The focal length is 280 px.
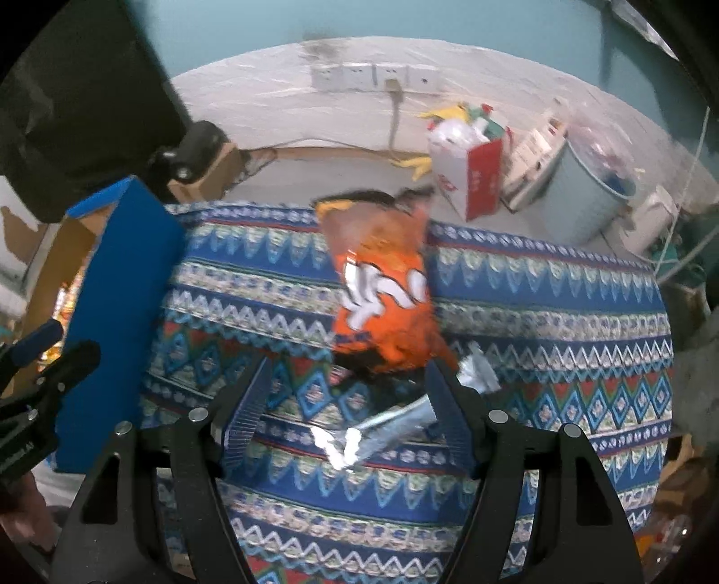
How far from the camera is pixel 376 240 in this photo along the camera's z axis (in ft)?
0.611

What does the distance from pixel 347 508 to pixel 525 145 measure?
0.834 metres

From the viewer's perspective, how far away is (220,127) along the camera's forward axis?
79.6 cm

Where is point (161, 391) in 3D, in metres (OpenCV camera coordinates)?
(-0.186, 0.100, 0.219)

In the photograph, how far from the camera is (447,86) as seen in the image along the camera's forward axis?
536 mm

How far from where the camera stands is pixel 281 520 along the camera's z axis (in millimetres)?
179

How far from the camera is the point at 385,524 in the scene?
17.4 centimetres

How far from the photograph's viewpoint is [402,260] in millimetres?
195

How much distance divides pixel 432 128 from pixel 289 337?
55.7 cm

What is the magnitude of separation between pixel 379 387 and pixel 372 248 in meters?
0.120

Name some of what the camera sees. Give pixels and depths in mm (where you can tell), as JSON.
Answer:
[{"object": "silver wrapper", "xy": [377, 435], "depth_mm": 190}, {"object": "pale blue bin", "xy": [584, 197]}, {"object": "white-and-red bag", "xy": [472, 165], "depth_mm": 517}, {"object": "wall socket strip", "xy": [372, 76], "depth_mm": 565}, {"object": "orange snack bag", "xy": [382, 306], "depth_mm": 177}]

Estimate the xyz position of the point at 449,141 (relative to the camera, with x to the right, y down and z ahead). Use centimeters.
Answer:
(21.1, -31.3, 49.1)

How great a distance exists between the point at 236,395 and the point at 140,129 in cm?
95.7

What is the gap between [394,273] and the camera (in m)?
0.186

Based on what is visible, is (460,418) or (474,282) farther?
(474,282)

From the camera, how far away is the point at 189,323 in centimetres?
24.8

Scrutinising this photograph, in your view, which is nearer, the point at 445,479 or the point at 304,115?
the point at 445,479
